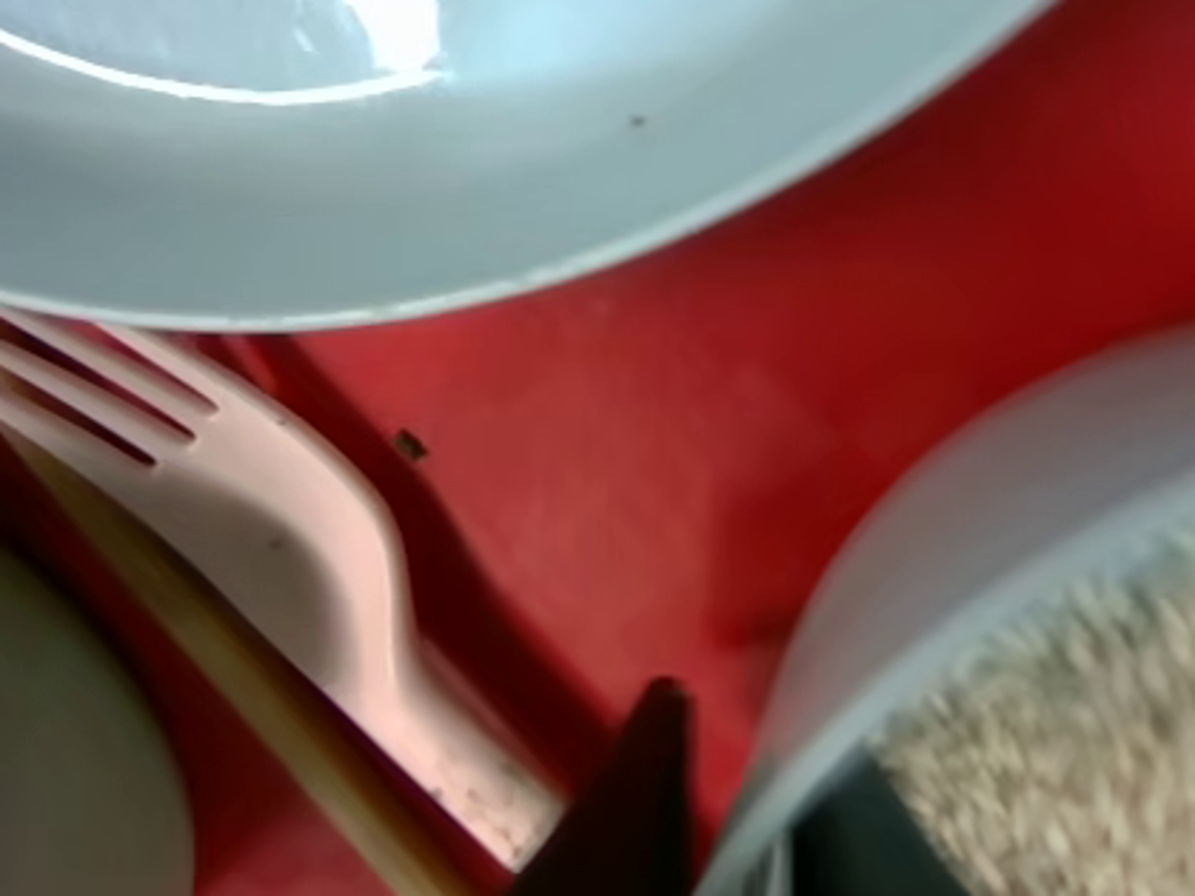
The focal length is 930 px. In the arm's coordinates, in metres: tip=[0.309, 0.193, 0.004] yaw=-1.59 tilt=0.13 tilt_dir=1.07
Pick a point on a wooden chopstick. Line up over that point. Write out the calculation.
Wooden chopstick: at (212, 634)
Spot straight below the gripper: (743, 649)
Offset right in the picture ≈ -0.062 m
Offset up in the picture ≈ 0.000 m
Picture right, in the arm's axes = (cos(yaw), sin(yaw)) = (cos(-1.59), sin(-1.59)) = (-0.019, -1.000)
Picture up, in the arm's axes = (-sin(yaw), cos(yaw)) = (1.000, -0.019)
Move = offset right * picture right + offset up * picture up = -0.062 * (-0.019, -1.000) + 0.000 * (1.000, -0.019) = (0.001, 0.062) m
Goal = tip + move = (0.309, 0.193) + (0.001, 0.062) = (0.310, 0.255) m
Distance to move = sqrt(0.001^2 + 0.062^2) = 0.062 m
Lined up already (within 0.02 m)? 0.062 >= 0.02, so no
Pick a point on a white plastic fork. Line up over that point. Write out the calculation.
White plastic fork: at (249, 495)
Spot straight below the gripper: (743, 649)
Offset right in the picture ≈ -0.054 m
Offset up in the picture ≈ 0.018 m
Picture right, in the arm's axes = (cos(yaw), sin(yaw)) = (cos(-1.59), sin(-1.59)) = (-0.019, -1.000)
Picture up, in the arm's axes = (-sin(yaw), cos(yaw)) = (1.000, -0.019)
Move = offset right * picture right + offset up * picture up = -0.054 * (-0.019, -1.000) + 0.018 * (1.000, -0.019) = (0.019, 0.054) m
Goal = tip + move = (0.309, 0.193) + (0.019, 0.054) = (0.328, 0.247) m
Distance to move = sqrt(0.019^2 + 0.054^2) = 0.057 m
Lined up already (within 0.02 m)? 0.057 >= 0.02, so no
